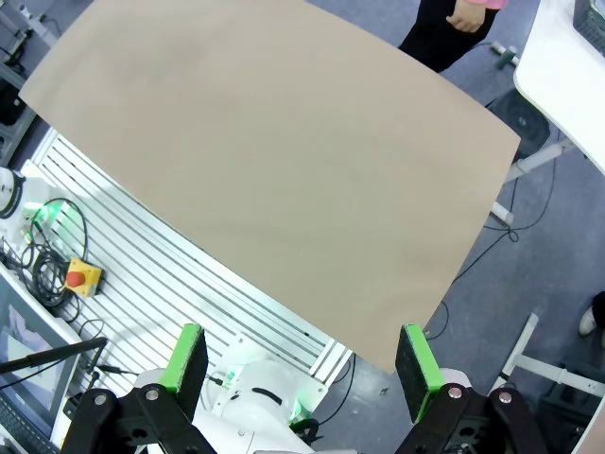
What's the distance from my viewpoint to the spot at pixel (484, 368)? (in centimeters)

approx. 144 cm

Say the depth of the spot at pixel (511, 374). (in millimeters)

approx. 1419 mm

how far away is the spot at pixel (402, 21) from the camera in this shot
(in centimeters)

approx. 166 cm

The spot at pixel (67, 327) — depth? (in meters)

approx. 0.70 m

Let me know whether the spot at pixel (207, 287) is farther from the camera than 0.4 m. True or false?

true

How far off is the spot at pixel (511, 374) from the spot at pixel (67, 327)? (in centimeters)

approx. 187 cm

